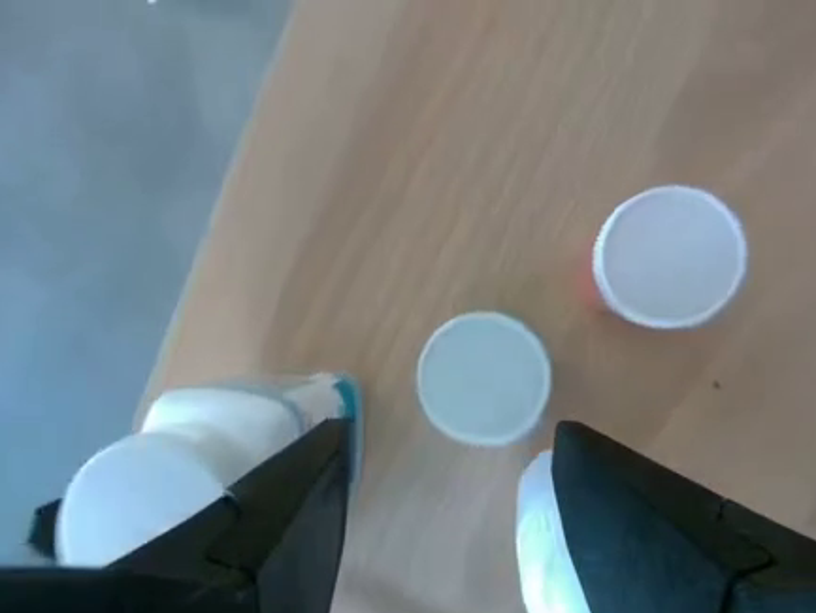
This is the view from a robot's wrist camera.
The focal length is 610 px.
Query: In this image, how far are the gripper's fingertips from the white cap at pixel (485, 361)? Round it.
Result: 2 cm
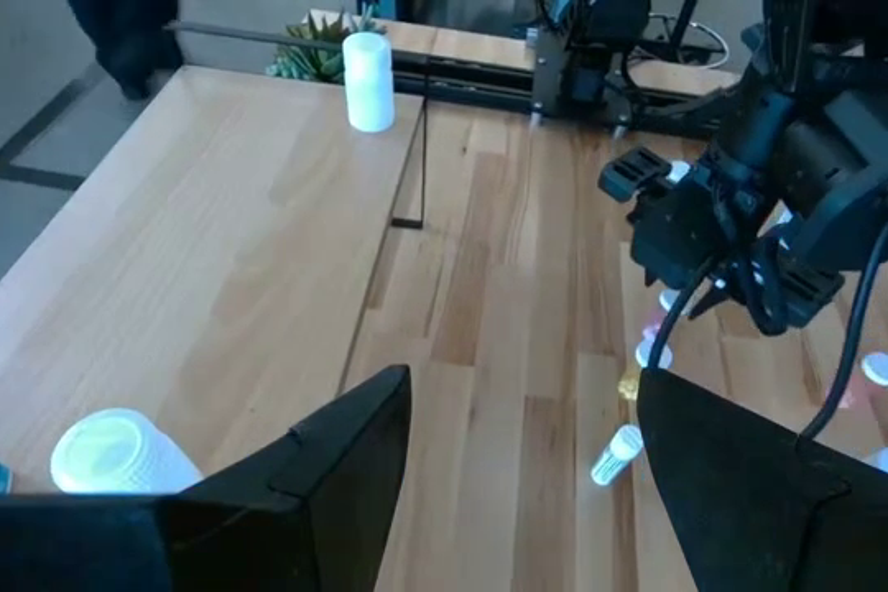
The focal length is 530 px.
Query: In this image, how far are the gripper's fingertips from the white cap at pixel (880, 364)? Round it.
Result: 43 cm
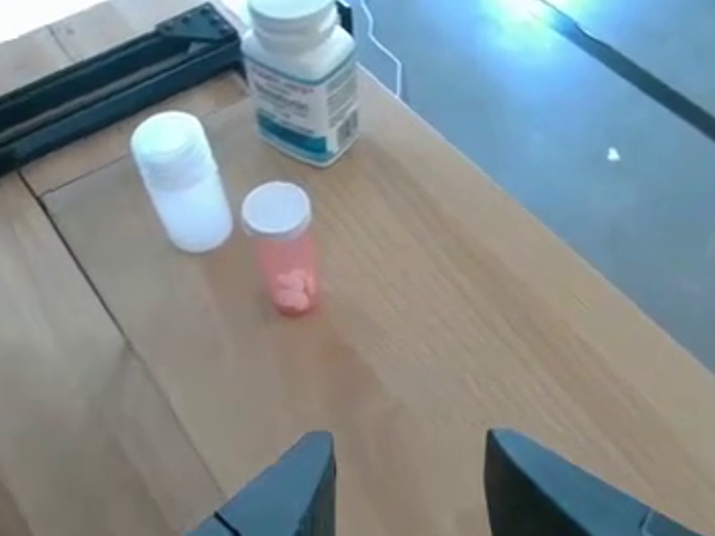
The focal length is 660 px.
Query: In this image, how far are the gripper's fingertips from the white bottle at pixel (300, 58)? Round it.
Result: 25 cm
